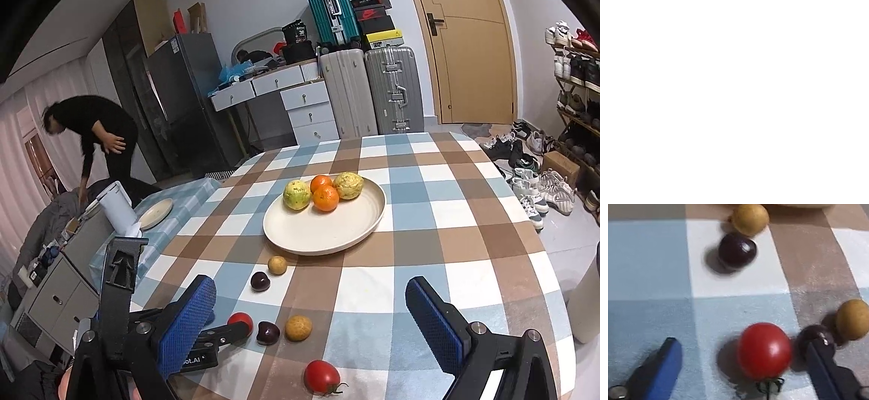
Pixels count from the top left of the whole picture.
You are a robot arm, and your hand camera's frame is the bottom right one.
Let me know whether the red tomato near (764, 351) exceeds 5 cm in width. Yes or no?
no
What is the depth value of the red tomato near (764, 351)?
It's about 132 mm away.
